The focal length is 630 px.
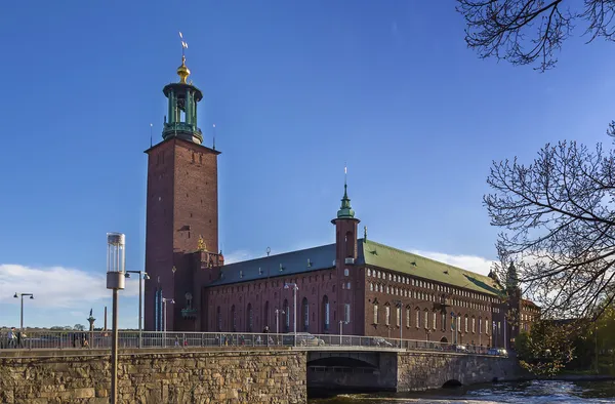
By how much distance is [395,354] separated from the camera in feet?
196

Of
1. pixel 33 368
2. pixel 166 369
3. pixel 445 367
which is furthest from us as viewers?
pixel 445 367

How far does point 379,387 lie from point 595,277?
5212cm

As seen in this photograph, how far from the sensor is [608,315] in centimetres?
1188

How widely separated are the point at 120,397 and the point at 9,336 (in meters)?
6.42

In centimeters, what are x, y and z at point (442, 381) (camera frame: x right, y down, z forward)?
(1435, 1915, 6669)

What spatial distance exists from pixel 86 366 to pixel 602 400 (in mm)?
42571

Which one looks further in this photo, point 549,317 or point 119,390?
point 119,390

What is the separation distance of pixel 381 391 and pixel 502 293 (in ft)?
162

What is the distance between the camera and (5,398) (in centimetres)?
2898

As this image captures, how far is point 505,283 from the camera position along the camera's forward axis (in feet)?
37.8

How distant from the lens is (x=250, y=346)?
139 ft

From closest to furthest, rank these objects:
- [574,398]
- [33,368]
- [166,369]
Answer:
[33,368] → [166,369] → [574,398]

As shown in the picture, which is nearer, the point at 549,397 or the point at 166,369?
the point at 166,369

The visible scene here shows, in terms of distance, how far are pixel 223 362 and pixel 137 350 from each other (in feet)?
21.7

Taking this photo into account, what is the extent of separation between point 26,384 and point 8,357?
1.58m

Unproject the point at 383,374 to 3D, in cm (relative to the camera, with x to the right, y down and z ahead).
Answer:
(728, 1647, 5975)

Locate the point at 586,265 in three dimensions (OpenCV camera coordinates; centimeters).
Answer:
(458, 103, 1028)

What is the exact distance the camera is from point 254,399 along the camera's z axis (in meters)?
40.7

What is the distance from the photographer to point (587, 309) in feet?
34.2

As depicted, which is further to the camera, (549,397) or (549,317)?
(549,397)

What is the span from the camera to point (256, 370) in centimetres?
4169

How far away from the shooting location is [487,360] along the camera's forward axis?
3093 inches
